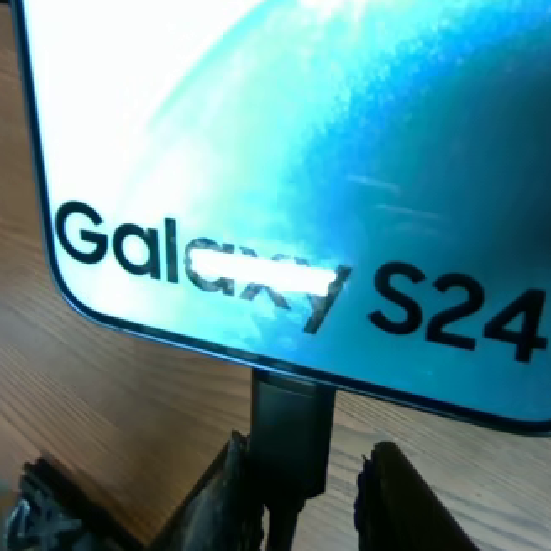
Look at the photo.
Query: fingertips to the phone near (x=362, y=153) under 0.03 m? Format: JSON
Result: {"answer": false}
